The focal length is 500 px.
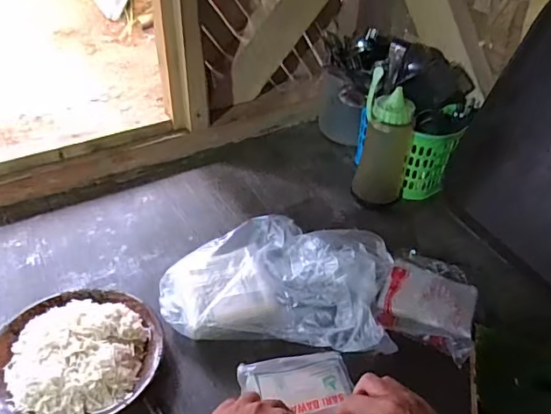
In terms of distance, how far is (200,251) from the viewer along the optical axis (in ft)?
2.141

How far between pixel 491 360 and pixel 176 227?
18.49 inches

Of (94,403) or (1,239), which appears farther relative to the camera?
(1,239)

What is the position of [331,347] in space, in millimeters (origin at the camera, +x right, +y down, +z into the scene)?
(64, 161, 565)

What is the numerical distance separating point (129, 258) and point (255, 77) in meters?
0.439

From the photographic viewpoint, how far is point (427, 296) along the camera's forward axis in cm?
65.9

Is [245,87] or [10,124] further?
[10,124]

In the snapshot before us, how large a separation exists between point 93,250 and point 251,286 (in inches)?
10.06

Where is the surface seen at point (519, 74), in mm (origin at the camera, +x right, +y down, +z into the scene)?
(350, -189, 728)

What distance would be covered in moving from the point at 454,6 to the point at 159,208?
60.8 centimetres

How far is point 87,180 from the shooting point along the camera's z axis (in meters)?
0.841

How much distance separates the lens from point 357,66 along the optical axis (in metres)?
0.882

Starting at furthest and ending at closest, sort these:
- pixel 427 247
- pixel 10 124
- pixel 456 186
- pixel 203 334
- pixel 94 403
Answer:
pixel 10 124
pixel 456 186
pixel 427 247
pixel 203 334
pixel 94 403

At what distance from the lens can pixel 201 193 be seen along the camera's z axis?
2.729 feet

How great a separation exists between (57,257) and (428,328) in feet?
1.650

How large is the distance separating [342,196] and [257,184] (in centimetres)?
14.4

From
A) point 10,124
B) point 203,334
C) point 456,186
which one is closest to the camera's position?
point 203,334

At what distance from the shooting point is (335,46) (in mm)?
898

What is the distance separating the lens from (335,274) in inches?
23.27

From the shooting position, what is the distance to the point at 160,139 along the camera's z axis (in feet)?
2.856

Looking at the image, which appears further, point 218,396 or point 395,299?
point 395,299

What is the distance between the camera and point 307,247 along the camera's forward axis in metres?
0.627

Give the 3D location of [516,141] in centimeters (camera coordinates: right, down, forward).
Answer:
(35.8, -9.6, 74.9)
